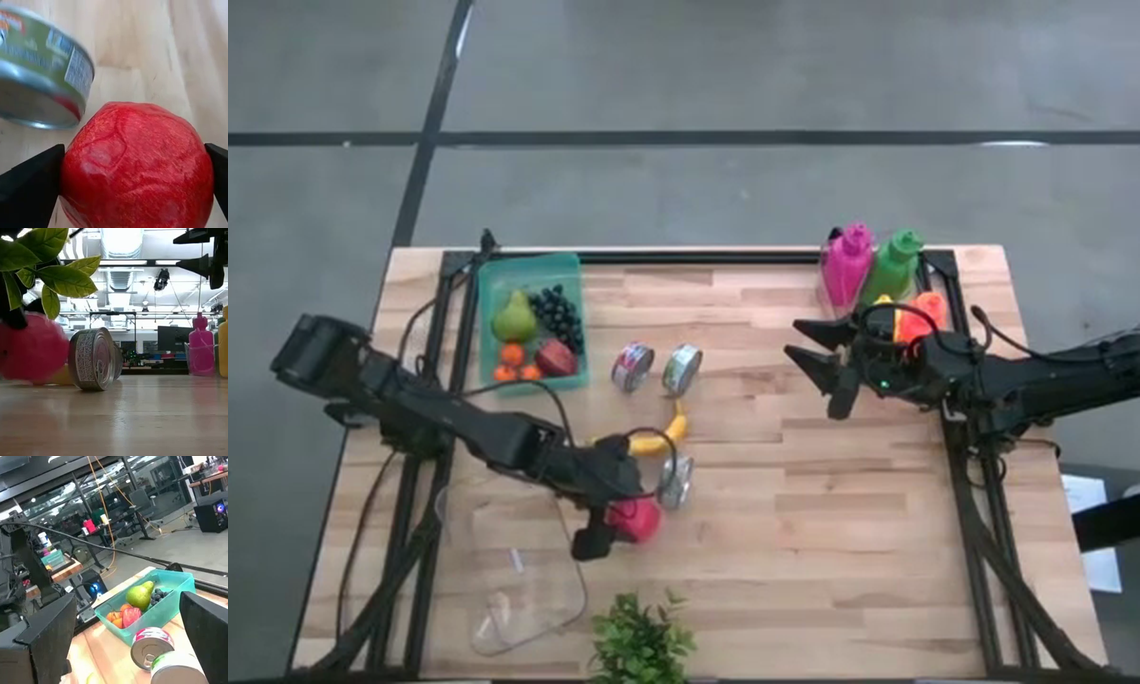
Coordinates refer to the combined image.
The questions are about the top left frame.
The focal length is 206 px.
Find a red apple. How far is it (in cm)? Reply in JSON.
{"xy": [138, 168], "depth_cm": 7.7}
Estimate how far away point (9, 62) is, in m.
0.089
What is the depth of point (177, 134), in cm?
8.8
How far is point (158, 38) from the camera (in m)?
0.226
